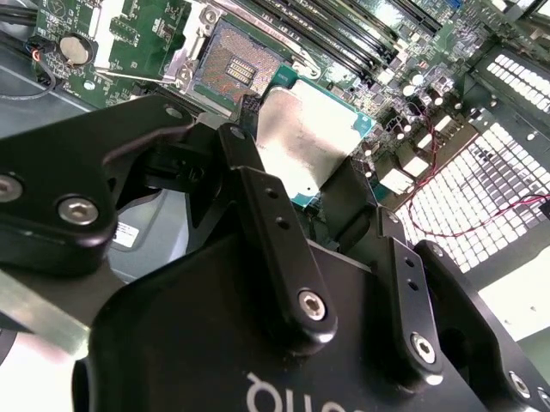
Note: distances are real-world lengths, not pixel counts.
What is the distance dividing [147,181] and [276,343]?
0.065 meters

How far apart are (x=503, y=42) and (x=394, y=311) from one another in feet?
0.773

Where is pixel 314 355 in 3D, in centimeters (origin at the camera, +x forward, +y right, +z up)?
(6.7, 0.8, -3.0)

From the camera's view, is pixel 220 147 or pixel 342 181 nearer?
pixel 220 147

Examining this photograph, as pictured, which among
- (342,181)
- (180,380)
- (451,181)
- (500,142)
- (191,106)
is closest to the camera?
(180,380)

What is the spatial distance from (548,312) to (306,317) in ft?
1.756

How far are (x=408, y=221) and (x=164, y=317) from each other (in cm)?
24.5

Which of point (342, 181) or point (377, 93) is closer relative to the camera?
point (342, 181)

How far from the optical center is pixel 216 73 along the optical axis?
25.8cm

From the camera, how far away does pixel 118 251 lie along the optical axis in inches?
8.25

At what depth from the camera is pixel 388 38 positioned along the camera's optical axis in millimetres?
217

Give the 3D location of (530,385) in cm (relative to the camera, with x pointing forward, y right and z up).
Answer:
(8.6, 6.6, -4.6)

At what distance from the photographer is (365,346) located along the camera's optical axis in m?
0.076

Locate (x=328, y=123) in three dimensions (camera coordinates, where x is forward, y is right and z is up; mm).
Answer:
(145, 24, 35)

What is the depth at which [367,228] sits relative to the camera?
127mm

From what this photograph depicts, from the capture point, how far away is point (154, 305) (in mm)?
60

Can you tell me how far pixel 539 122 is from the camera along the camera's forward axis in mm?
179

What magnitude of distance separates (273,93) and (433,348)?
0.105m

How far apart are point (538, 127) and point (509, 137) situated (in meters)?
0.038

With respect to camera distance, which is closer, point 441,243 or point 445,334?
point 445,334

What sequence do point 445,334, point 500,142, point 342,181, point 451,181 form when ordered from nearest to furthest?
point 445,334 → point 342,181 → point 500,142 → point 451,181

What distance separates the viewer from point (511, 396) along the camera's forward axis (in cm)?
8.0

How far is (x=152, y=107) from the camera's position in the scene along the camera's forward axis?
0.103m
